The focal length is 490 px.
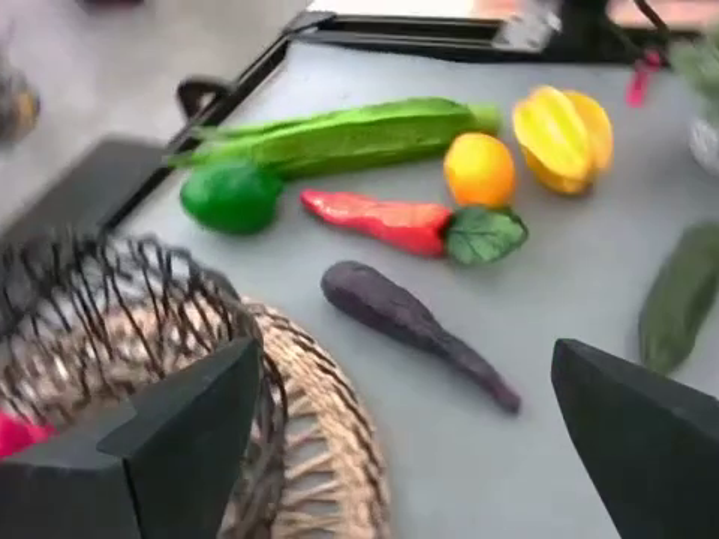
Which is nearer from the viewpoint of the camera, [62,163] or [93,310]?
[93,310]

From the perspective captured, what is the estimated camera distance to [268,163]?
0.456m

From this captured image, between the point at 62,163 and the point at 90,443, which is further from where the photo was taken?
the point at 62,163

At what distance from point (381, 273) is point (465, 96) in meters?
0.267

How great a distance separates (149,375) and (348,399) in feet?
0.466

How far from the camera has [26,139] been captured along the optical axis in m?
2.334

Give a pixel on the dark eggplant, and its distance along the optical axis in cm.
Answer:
(414, 325), 32.2 cm

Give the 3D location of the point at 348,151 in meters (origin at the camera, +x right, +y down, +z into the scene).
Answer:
(-0.010, -0.108, 0.448)

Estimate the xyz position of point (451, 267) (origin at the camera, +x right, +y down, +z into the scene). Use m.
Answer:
(0.072, -0.002, 0.377)

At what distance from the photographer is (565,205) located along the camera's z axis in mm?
395

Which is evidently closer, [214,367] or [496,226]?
[214,367]

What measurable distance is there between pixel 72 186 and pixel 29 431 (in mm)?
2046

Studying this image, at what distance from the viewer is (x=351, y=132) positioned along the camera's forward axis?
44.2cm

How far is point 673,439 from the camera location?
70 millimetres

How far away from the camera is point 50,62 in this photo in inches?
112.37

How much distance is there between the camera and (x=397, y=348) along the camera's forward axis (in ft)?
1.122

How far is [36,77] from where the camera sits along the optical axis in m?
2.754

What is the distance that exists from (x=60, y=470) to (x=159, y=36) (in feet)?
10.753

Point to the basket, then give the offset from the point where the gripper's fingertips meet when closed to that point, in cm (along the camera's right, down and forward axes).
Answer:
(75, 337), offset (-21.7, 2.9, 24.1)
